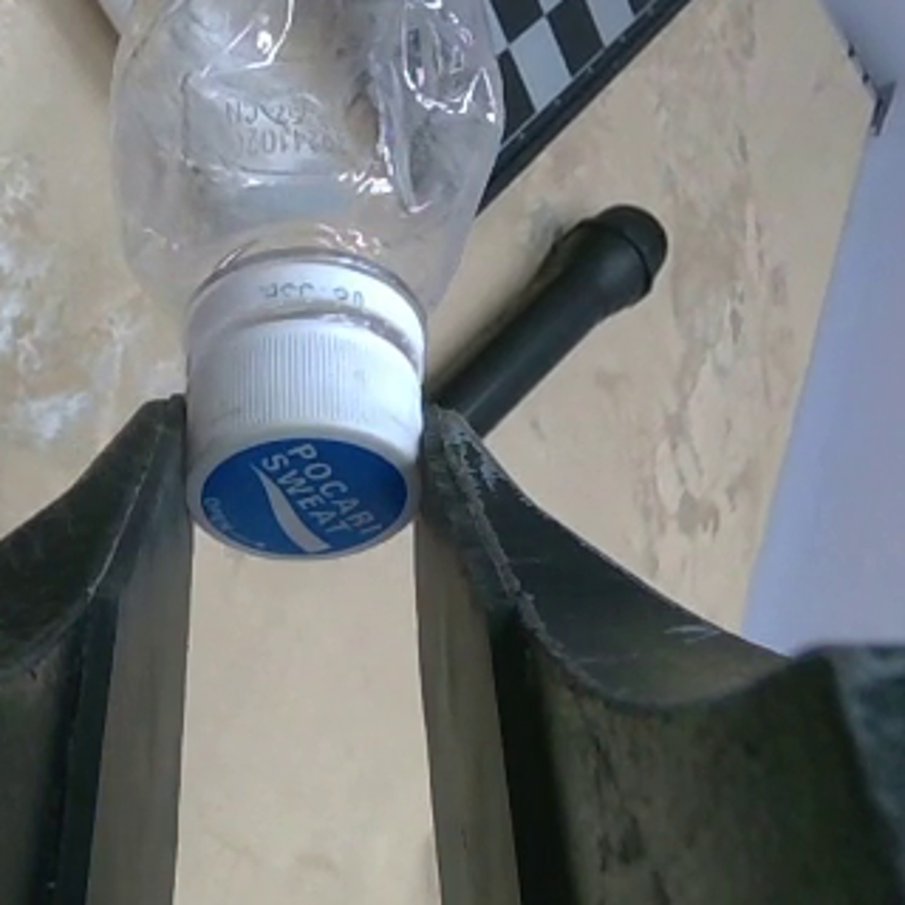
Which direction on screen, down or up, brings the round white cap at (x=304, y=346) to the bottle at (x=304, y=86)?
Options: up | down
up
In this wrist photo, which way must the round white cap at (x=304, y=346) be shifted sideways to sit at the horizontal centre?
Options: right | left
right
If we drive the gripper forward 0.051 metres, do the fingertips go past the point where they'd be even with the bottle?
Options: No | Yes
Yes
